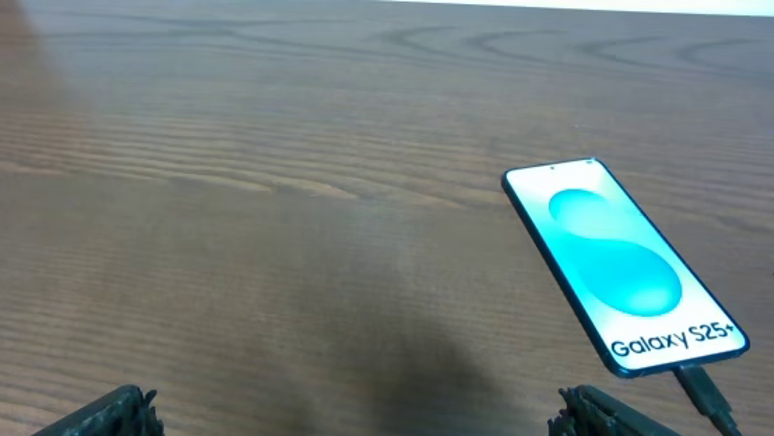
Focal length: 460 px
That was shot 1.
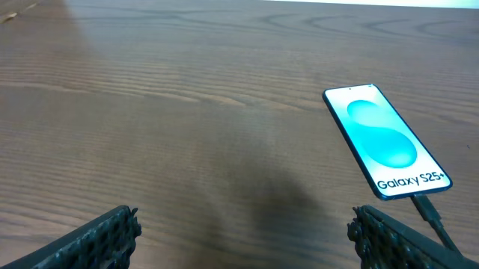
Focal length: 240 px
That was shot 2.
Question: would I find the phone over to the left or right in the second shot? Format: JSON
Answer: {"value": "right"}

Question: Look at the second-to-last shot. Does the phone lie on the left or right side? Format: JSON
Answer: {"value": "right"}

